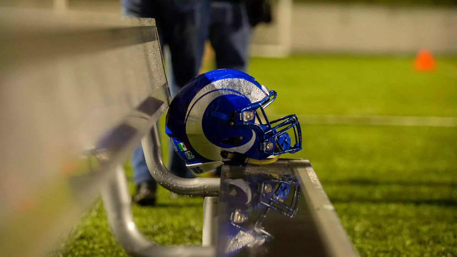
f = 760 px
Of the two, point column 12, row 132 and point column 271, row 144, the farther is point column 271, row 144.
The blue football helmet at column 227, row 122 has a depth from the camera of 6.1 feet.
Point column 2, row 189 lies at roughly 3.7 feet from the camera.
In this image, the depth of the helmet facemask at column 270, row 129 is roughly 6.1 feet.
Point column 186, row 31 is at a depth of 8.1 feet.
